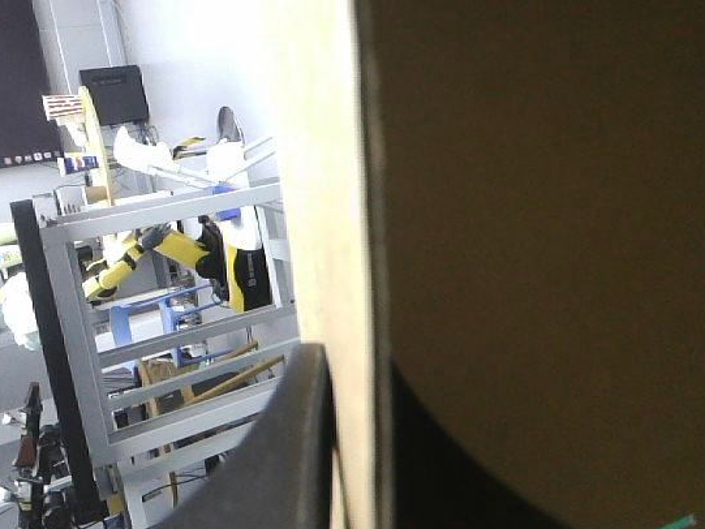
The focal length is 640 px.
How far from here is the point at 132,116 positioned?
4.455 m

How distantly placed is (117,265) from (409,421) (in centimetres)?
383.9

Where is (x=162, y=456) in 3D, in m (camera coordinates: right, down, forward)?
(-0.504, 0.507, 1.746)

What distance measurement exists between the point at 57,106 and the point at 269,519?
185.84 inches

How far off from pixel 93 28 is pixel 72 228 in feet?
11.367

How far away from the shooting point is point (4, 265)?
3039 mm

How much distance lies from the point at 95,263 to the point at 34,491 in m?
2.179

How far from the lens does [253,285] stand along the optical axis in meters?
3.182

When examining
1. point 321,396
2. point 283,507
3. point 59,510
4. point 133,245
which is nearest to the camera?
point 283,507

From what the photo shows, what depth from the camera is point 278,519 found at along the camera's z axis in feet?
0.222

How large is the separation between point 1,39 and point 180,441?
11.848 feet

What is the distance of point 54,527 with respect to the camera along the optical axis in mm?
1671

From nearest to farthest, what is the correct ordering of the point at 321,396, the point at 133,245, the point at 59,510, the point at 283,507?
the point at 283,507
the point at 321,396
the point at 59,510
the point at 133,245

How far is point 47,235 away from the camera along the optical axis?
1609 mm

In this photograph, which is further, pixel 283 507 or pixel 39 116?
pixel 39 116

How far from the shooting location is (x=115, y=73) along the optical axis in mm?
4427

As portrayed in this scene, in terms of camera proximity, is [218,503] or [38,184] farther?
[38,184]

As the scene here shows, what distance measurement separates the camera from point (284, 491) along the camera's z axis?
0.073 m

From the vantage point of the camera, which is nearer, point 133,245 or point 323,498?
point 323,498

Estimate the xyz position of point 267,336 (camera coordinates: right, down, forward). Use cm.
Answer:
(-41.5, 35.3, 317.7)

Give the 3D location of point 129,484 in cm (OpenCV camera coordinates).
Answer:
(-57.2, 56.1, 169.6)

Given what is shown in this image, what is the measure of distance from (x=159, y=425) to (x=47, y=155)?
330.8cm

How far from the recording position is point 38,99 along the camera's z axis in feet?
14.208
